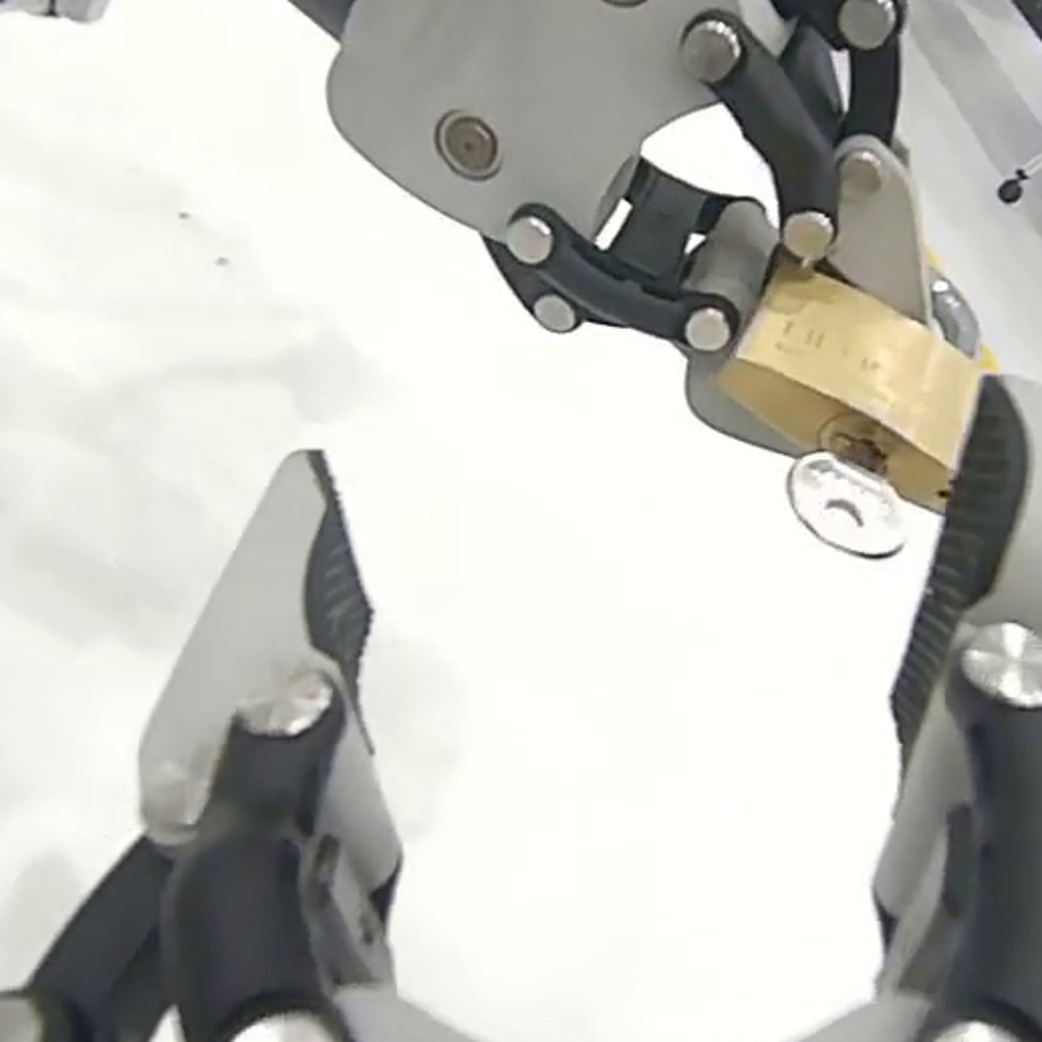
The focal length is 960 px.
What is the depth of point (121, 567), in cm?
28.4
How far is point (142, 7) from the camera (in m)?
0.40
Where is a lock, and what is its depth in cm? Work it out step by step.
Location: (851, 373)
Endpoints: (826, 447), (888, 307)
Span in the image = √((888 − 826)² + (447 − 307)²) = 153 px
Actual span ≈ 2.7 cm
Depth = focal length × actual span / span in the image = 960 × 2.7 / 153 = 16.9 cm
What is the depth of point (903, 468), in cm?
16.5
